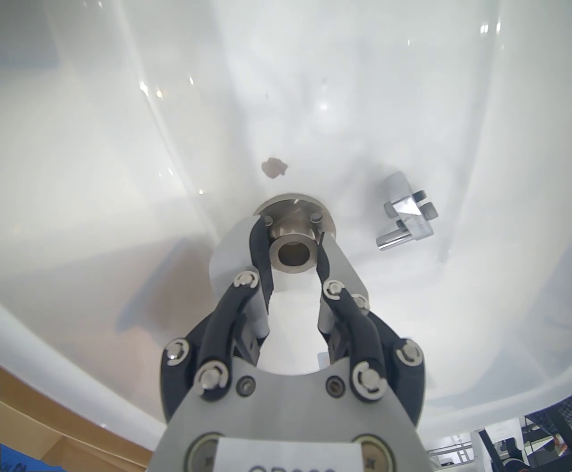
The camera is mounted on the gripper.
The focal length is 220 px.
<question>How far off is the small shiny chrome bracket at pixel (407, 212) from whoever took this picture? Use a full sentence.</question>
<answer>Along the camera's viewing axis, the small shiny chrome bracket at pixel (407, 212) is 4.7 inches out.</answer>
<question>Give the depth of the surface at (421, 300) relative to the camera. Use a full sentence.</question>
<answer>Along the camera's viewing axis, the surface at (421, 300) is 7.4 inches out.</answer>
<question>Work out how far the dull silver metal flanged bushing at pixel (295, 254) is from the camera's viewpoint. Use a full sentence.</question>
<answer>From where the picture was taken, the dull silver metal flanged bushing at pixel (295, 254) is about 5.1 inches away.</answer>
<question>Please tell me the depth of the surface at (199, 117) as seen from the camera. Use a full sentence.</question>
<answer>The distance from the camera to the surface at (199, 117) is 4.0 inches.</answer>
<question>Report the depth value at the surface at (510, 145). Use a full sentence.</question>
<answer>The depth of the surface at (510, 145) is 4.5 inches.</answer>
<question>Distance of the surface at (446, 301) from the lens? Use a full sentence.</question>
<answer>Looking through the camera, the surface at (446, 301) is about 7.5 inches away.</answer>
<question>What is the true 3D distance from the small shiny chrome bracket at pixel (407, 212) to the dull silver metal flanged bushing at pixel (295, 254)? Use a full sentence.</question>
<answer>Taking depth into account, the small shiny chrome bracket at pixel (407, 212) and the dull silver metal flanged bushing at pixel (295, 254) are 2.7 inches apart.</answer>
